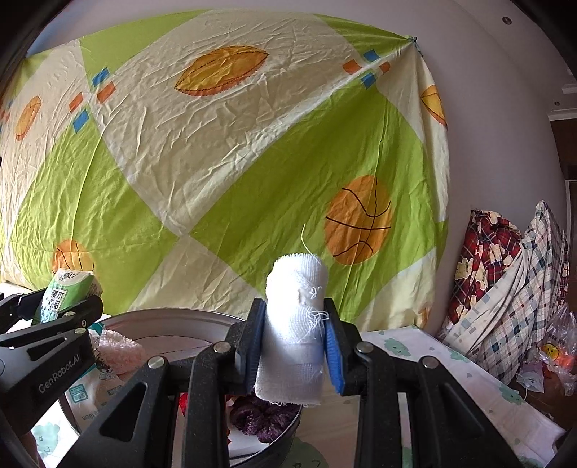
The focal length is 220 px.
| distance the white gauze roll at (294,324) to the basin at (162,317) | 10.9 inches |
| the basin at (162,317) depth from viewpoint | 11.1 inches |
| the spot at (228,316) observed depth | 11.9 inches |
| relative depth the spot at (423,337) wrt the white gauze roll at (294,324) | 11.0 inches |
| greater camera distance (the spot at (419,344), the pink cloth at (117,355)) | the spot at (419,344) |
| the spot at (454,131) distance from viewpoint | 16.0 inches |
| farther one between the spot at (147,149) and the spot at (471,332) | the spot at (471,332) |
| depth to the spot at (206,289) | 14.1 inches |
